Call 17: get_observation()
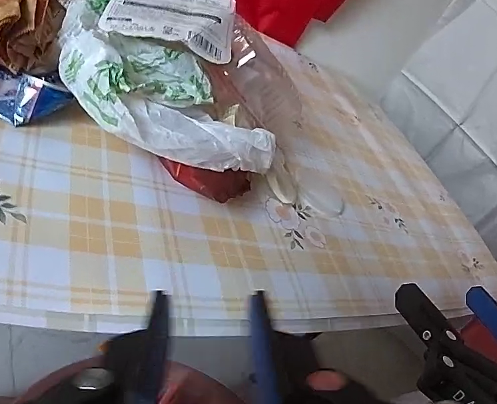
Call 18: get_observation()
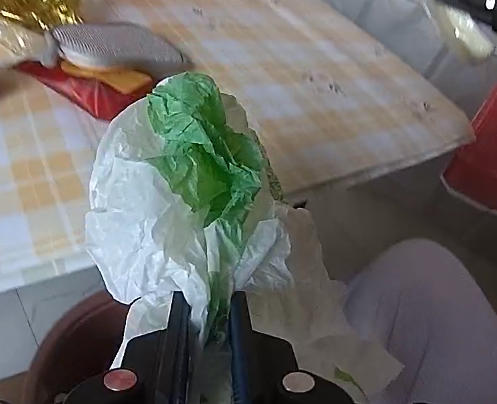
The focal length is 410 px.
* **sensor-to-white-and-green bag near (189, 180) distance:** 12cm
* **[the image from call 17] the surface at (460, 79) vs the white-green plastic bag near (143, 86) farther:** the surface at (460, 79)
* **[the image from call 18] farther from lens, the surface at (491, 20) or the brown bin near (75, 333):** the brown bin near (75, 333)
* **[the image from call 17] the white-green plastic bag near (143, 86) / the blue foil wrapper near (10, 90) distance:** 13cm
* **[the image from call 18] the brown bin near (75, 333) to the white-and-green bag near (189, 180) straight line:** 28cm
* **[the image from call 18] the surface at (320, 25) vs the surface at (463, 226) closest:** the surface at (320, 25)
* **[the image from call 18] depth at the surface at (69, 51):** 31cm
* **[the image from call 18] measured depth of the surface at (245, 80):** 46cm
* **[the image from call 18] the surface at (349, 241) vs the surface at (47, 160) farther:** the surface at (349, 241)
